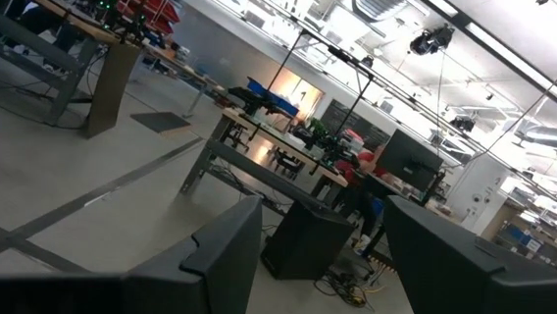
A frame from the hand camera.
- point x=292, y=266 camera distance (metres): 2.4
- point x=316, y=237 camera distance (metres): 2.4
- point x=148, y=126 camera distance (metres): 3.8
